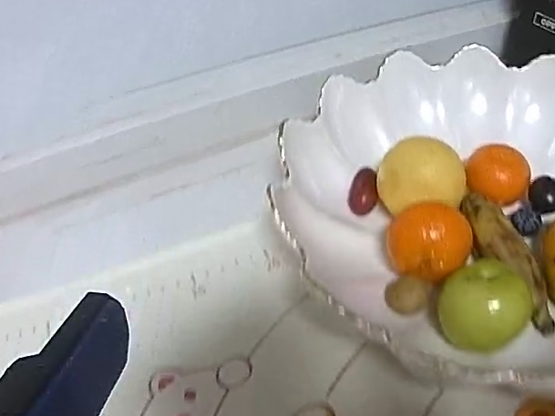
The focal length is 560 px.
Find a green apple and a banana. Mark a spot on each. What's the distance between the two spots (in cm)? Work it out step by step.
Green apple: at (486, 303), depth: about 25.9 cm
Banana: at (496, 238), depth: about 31.2 cm
Offset across the image: about 2.9 cm
Depth offset = 31.2 - 25.9 = 5.3 cm
Distance = sqrt(offset across the image^2 + depth offset^2) = sqrt(2.9^2 + 5.3^2) = 6.0 cm
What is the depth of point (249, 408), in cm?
26.1
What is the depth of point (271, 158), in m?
0.428
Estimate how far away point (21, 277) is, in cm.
32.1
